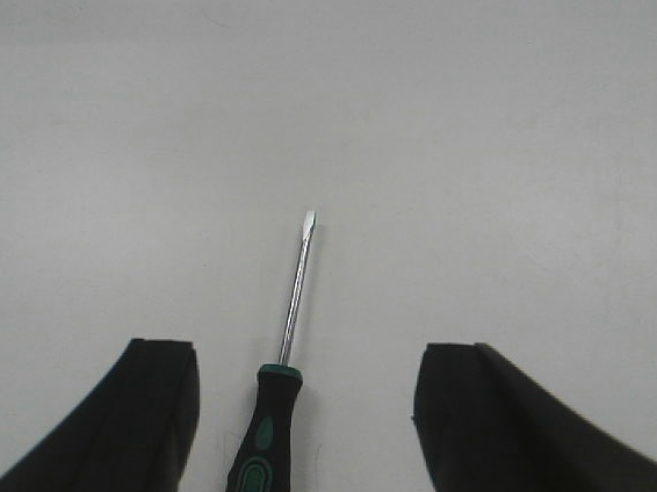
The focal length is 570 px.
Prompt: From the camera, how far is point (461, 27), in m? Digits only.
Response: 0.428

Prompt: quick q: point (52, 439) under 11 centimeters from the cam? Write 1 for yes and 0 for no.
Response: 1

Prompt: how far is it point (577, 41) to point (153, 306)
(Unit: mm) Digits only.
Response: 344

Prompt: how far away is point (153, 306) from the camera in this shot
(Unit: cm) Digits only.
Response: 34.9

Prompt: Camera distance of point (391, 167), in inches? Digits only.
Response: 15.0

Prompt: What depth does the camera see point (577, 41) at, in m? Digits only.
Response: 0.415

